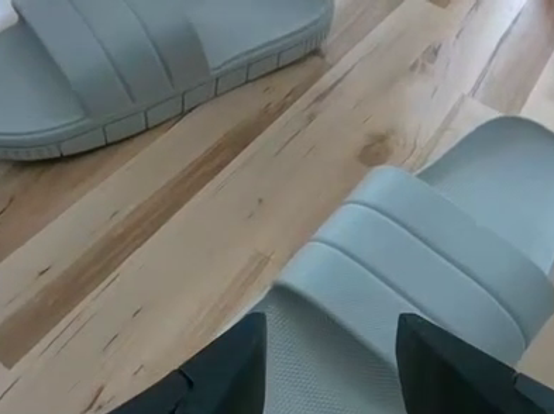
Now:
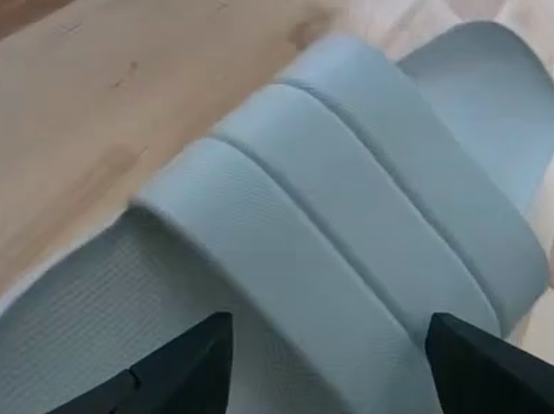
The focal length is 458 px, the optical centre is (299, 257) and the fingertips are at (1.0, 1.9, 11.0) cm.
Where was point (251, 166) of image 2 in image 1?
[340, 255]
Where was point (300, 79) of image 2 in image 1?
[361, 199]
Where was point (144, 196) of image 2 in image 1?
[282, 277]
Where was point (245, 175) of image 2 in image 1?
[335, 257]
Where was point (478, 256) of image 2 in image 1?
[501, 289]
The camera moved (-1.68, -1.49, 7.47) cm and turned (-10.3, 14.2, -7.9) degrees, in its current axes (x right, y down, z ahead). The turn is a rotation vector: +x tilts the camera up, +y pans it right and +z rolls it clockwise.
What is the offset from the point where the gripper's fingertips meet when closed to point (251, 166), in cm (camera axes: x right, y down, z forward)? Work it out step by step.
Same point in image 1: (340, 255)
Lens distortion: small, but there's too little parallax to triangulate reliably
Depth ~ 10.3 cm
Right of the camera = (x - centre x) * depth / focal length = (251 - 299) * 10.3 / 458 = -1.1 cm
Down from the camera = (y - centre y) * depth / focal length = (166 - 257) * 10.3 / 458 = -2.0 cm
From the fingertips = (right, down, depth) - fingertips = (-1.1, -2.0, 10.3) - (1.0, 1.9, 11.0) = (-2.1, -3.9, -0.7) cm
Between the fingers? no
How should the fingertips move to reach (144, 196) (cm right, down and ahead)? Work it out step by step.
Same point in image 1: (282, 277)
Lens distortion: small
Without the rotation = (282, 277) rotated by (10.3, -14.2, 7.9) degrees = (167, 182)
Parallax in x = 167 - 144 = 23 px
Pixels from centre = 167 - 299 = -132 px
Depth = (focal length * move right - pixels from centre * move ahead) / parallax = (458 * (-1.68) - (-132) * 7.47) / 23 = (-769.44 - (-986.04)) / 23 = 216.6 / 23 = 9.4 cm
Right of the camera = (x - centre x) * depth / focal length = (144 - 299) * 9.4 / 458 = -3.2 cm
Down from the camera = (y - centre y) * depth / focal length = (196 - 257) * 9.4 / 458 = -1.3 cm
From the fingertips = (right, down, depth) - fingertips = (-3.2, -1.3, 9.4) - (1.0, 1.9, 11.0) = (-4.2, -3.2, -1.6) cm
Between the fingers? no
